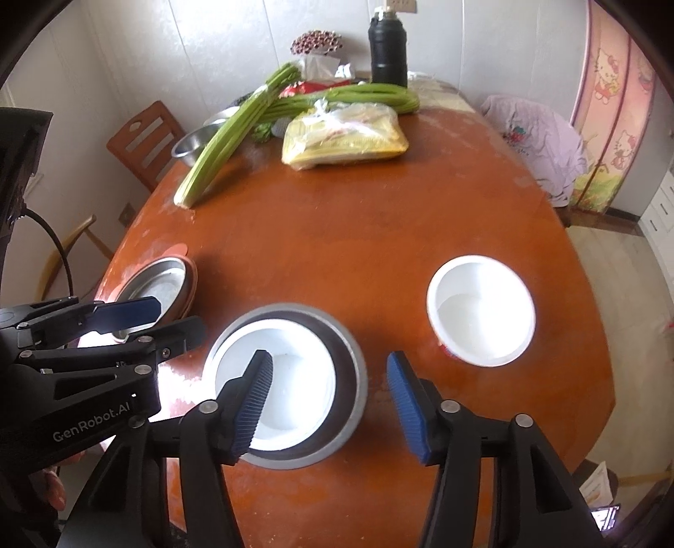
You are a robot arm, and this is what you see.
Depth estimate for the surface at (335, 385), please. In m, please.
It's 0.182 m away.
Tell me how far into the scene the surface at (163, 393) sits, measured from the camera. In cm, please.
Around 24.3 cm.
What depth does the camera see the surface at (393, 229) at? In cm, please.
Somewhere near 32.5 cm.
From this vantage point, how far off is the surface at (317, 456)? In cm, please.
The surface at (317, 456) sits about 16.5 cm away.
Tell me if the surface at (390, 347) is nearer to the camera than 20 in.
Yes
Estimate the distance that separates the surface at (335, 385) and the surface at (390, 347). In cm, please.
My estimate is 8.6 cm.
